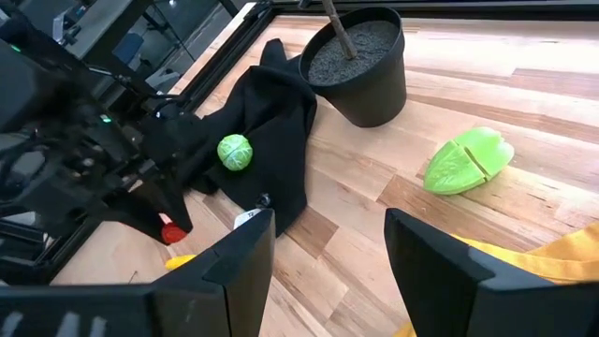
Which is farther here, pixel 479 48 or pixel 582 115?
pixel 479 48

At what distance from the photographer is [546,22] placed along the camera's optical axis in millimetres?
336

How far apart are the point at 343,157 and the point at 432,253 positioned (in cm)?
31.2

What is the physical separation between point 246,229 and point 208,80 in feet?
2.103

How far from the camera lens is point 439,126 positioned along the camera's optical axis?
1.107 feet

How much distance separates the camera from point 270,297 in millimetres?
333

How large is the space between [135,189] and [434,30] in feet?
1.410

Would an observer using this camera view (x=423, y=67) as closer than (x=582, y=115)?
No

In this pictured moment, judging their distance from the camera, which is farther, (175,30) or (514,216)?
(175,30)

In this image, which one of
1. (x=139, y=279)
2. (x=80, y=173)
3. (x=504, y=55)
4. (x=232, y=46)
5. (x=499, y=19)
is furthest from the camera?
(x=232, y=46)

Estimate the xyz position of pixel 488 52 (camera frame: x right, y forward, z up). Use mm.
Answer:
(216, 354, 137)

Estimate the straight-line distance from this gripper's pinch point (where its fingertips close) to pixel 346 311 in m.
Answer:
0.213

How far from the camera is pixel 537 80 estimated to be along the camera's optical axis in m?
0.308

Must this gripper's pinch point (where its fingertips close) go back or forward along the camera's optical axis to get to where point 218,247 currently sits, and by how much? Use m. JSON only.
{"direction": "back", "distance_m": 0.034}

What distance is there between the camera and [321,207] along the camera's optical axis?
360mm

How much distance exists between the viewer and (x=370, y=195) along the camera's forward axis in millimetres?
336

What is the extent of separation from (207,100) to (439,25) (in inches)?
18.08

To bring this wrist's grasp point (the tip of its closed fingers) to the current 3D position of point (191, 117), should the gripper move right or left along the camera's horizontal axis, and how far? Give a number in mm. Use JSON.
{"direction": "left", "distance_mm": 123}

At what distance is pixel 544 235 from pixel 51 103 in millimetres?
410

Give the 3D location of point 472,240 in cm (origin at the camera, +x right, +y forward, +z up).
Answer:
(14.2, 25.7, -6.0)

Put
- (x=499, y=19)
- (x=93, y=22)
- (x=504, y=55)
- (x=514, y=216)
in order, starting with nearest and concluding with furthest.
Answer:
(x=514, y=216), (x=504, y=55), (x=499, y=19), (x=93, y=22)

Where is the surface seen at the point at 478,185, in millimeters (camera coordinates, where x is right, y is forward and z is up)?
(163, 284, -16)

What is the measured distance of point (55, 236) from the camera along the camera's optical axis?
300mm

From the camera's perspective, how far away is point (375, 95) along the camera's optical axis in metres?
0.327

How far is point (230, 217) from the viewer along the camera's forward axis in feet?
1.403

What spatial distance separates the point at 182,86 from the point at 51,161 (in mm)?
562

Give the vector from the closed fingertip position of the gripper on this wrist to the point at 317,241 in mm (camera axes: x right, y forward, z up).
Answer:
(4, 231, -62)
